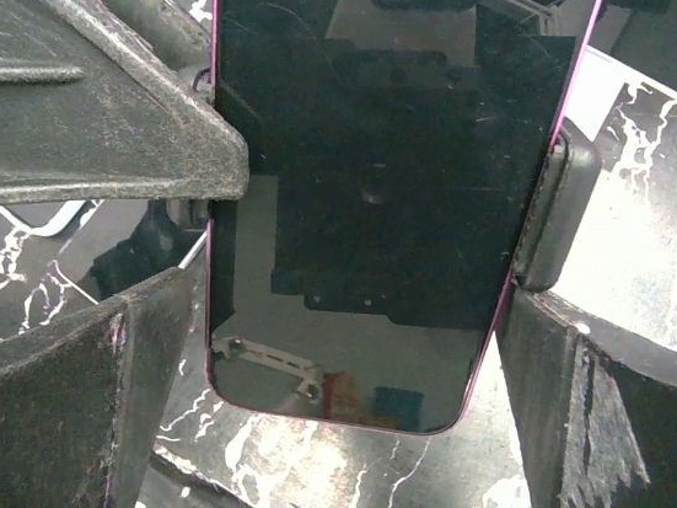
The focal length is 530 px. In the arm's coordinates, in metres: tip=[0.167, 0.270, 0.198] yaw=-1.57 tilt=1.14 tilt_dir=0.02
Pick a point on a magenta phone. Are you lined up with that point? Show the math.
Magenta phone: pixel (403, 25)
Spot straight below the gripper: (339, 281)
Gap right in the picture: about 0.017 m
Gap up in the picture: about 0.037 m
Picture right, in the arm's axes = (cos(yaw), sin(yaw)) = (cos(-1.57), sin(-1.57)) = (0.001, -1.000)
Picture up, in the arm's axes = (-sin(yaw), cos(yaw)) = (1.000, 0.001)
Move = gap right * picture right + gap up * picture up = 0.017 * (0.001, -1.000) + 0.037 * (1.000, 0.001) = (0.037, -0.017) m
New position = tip + move = (0.167, 0.270) + (0.037, -0.017) = (0.204, 0.253) m
Distance to move = sqrt(0.037^2 + (-0.017)^2) = 0.041 m
Lined up (within 0.02 m)? 0.041 >= 0.02, so no
